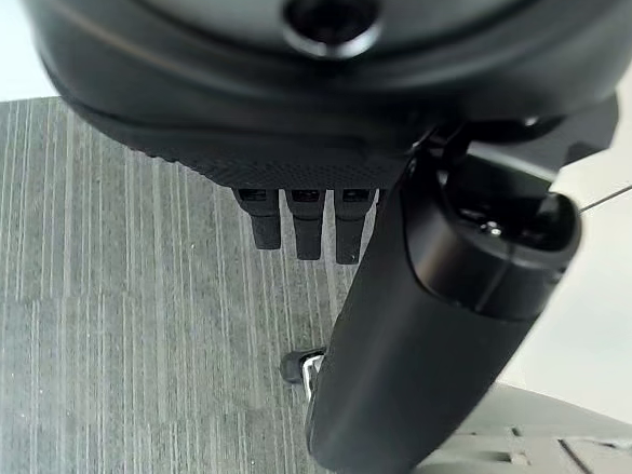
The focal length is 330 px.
Where along the depth axis is pixel 210,307, counting from the camera?
a: 57.9 cm
b: 28.2 cm
a

Work out whether pixel 56,213 or pixel 366,472 is the more distant one.
a: pixel 56,213
b: pixel 366,472
a

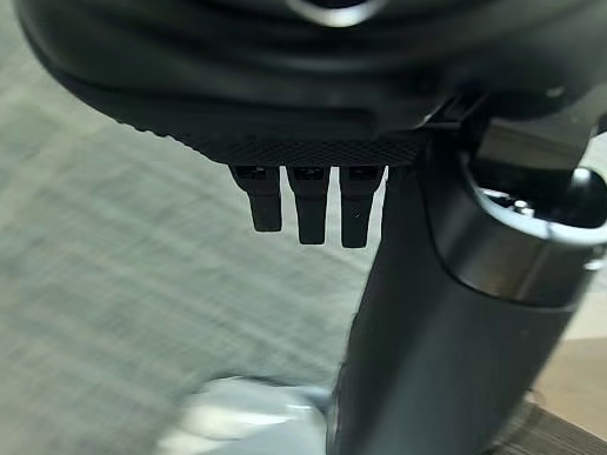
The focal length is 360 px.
Where along the depth axis is pixel 508,231, counting from the camera?
a: 1.5 cm
b: 6.0 cm
c: 3.0 cm
b

Work out whether pixel 548,176 or pixel 273,386 is the more distant one.
a: pixel 273,386
b: pixel 548,176
a

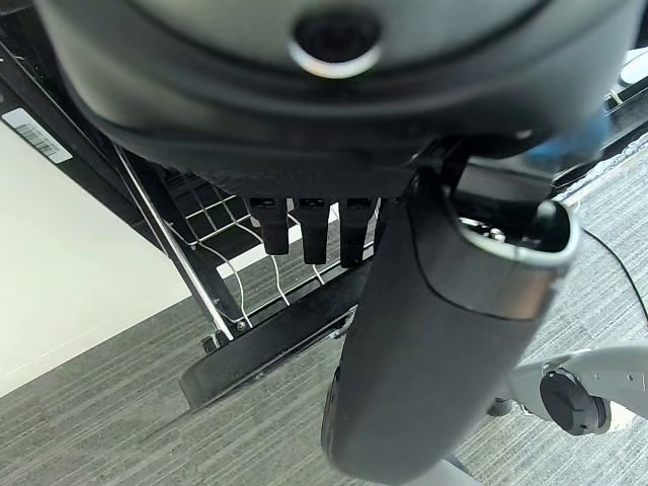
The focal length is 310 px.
Where along the depth axis is pixel 499,440, counting from the camera?
a: 38.5 cm
b: 141.0 cm
c: 73.6 cm
d: 20.1 cm
c

Work out whether pixel 622,266 or pixel 426,325 is the more distant one.
a: pixel 622,266
b: pixel 426,325
a

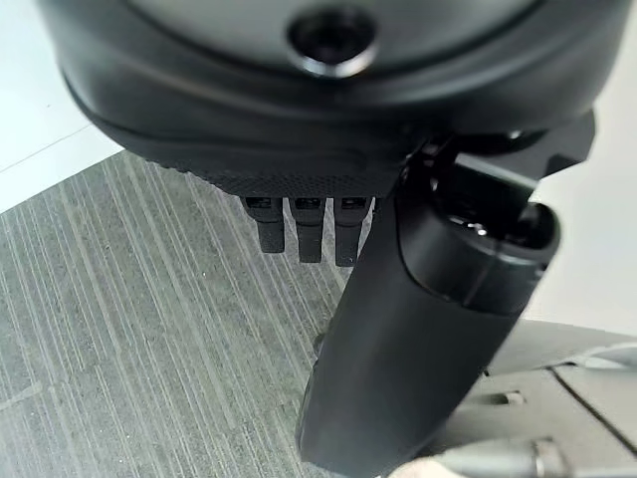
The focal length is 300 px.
Where along the depth axis is pixel 225,267, counting from the camera?
a: 60.0 cm
b: 29.3 cm
a

Work out whether pixel 170,163 or pixel 8,340 is the more distant one.
a: pixel 170,163
b: pixel 8,340
b

